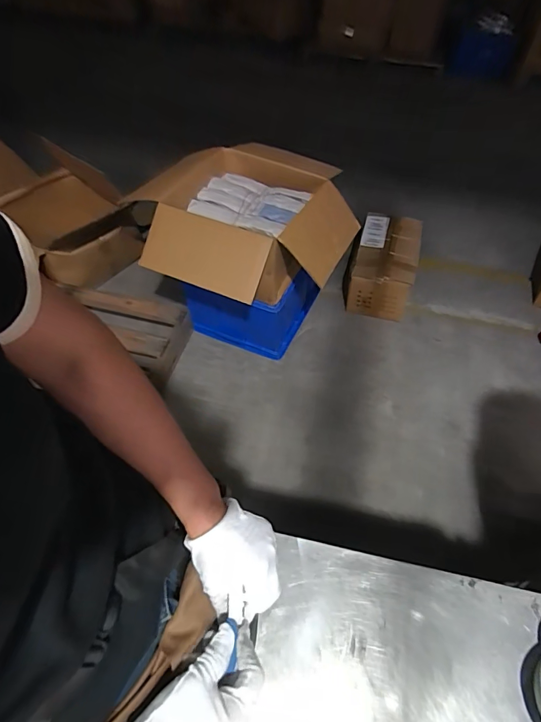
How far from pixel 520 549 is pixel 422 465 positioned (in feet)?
1.29

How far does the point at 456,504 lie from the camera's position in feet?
4.41

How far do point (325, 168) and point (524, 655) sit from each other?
1.53 metres

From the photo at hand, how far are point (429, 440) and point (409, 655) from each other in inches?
43.27

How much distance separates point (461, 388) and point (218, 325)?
101.5 cm

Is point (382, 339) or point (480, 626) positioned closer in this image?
point (480, 626)

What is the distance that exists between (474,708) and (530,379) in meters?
1.46

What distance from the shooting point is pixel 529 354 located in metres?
1.69

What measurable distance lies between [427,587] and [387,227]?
1.64 metres

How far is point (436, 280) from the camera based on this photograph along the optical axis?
1854 millimetres

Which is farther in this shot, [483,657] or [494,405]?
[494,405]

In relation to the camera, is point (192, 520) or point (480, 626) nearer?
point (192, 520)

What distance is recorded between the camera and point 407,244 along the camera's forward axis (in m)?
1.75

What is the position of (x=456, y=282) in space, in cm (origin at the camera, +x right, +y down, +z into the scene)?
(88.1, -37.1, 185.3)

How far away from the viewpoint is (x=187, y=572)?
0.43 metres

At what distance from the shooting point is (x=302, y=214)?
143.4 centimetres

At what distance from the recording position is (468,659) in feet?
1.56

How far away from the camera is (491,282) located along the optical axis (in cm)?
186.4

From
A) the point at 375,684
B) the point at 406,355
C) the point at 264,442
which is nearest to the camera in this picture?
the point at 375,684

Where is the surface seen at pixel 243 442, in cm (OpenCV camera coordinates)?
(-9.2, 30.3, 151.1)

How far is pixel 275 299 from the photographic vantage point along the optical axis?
4.606ft

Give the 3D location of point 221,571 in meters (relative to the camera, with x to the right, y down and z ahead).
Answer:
(-0.048, 0.214, 0.412)

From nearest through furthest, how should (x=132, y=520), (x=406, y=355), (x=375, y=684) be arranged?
(x=132, y=520), (x=375, y=684), (x=406, y=355)
